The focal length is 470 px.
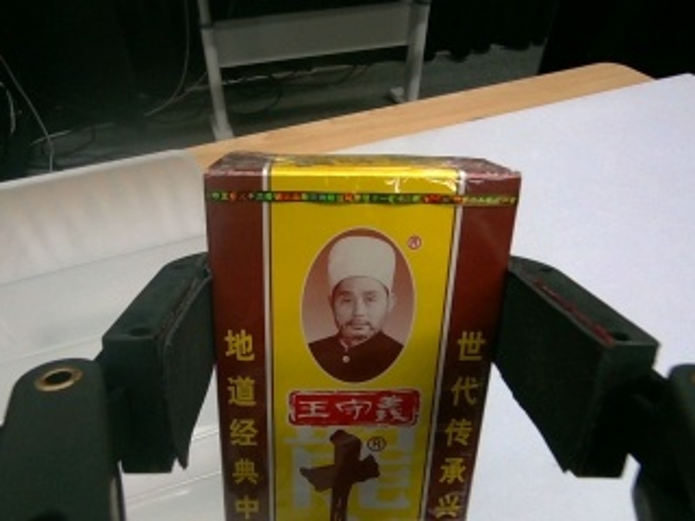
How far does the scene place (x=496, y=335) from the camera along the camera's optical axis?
94mm

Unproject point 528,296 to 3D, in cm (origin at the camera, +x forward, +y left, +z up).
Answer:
(8.5, -3.1, -0.6)

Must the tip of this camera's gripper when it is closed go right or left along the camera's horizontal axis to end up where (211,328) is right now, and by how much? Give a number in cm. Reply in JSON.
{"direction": "left", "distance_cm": 2.6}

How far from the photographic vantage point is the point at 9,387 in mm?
188

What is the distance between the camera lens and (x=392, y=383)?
0.311 ft

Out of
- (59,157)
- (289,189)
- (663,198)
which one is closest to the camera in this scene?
(289,189)

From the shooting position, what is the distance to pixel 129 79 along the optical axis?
4.227 feet

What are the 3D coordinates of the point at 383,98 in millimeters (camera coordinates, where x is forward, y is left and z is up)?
(1840, -135, 626)

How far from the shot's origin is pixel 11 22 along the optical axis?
125.9 centimetres

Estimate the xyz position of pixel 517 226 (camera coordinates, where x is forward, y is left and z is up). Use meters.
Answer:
(0.352, -0.122, 0.024)

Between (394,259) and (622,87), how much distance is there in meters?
0.55

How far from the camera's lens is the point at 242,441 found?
9.6 centimetres

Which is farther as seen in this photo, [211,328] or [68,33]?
[68,33]

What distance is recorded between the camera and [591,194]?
382 mm

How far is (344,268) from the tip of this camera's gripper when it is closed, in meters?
0.03

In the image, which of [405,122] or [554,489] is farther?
[405,122]

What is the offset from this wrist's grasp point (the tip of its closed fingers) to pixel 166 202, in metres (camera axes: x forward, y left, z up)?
(0.144, 0.102, 0.040)

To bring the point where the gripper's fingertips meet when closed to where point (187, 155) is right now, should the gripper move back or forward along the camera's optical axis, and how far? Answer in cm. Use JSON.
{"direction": "forward", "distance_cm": 13.5}

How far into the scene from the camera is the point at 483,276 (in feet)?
0.30

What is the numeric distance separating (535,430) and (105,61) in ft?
4.70

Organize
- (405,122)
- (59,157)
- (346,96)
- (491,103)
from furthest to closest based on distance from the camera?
(346,96) → (59,157) → (491,103) → (405,122)

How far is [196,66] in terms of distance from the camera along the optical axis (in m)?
1.56

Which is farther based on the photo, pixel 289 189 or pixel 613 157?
pixel 613 157

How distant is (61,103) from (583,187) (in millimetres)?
1552

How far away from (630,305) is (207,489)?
0.27 m

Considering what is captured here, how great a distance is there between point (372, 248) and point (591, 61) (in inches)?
56.00

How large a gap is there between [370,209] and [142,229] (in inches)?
8.42
